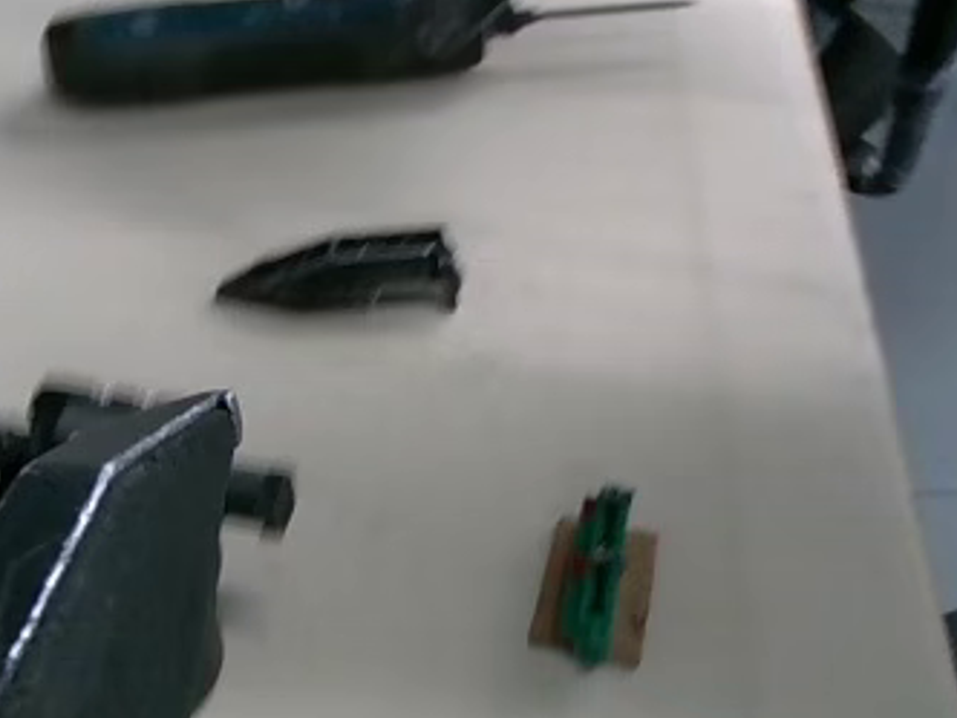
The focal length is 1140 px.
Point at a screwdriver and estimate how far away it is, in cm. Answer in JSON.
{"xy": [185, 50], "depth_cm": 42.7}
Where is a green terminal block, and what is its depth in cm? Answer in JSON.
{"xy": [601, 540], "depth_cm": 28.2}
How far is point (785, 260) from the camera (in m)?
0.390
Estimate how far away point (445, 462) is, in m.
0.316
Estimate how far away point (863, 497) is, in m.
0.315
